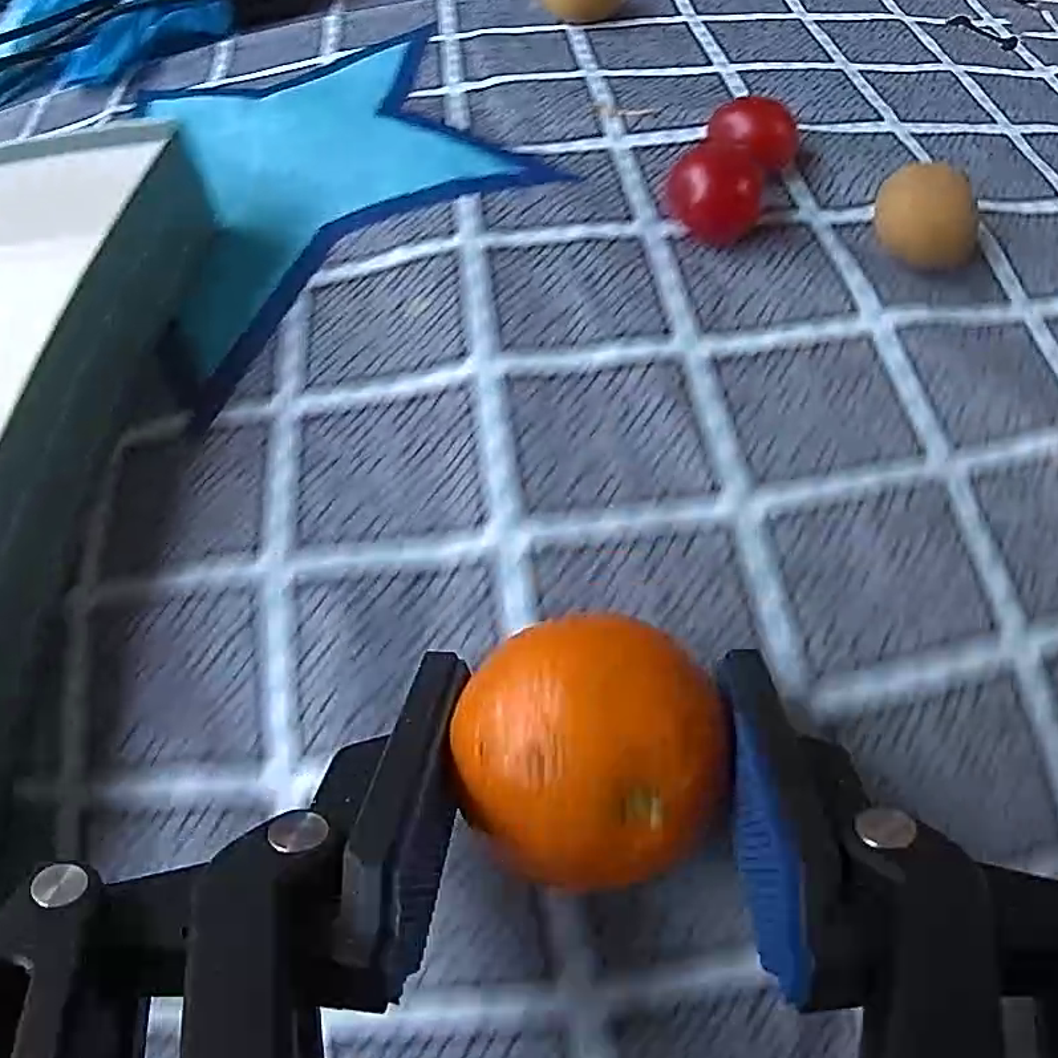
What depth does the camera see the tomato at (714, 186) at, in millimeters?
Around 174 mm.
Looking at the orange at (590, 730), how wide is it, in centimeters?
I'd put it at 3.4 cm.
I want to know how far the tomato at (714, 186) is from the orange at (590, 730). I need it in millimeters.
Somewhere around 128 mm.
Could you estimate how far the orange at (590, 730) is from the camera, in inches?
It's about 3.6 in away.
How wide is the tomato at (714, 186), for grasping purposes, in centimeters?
I'd estimate 2.3 cm.
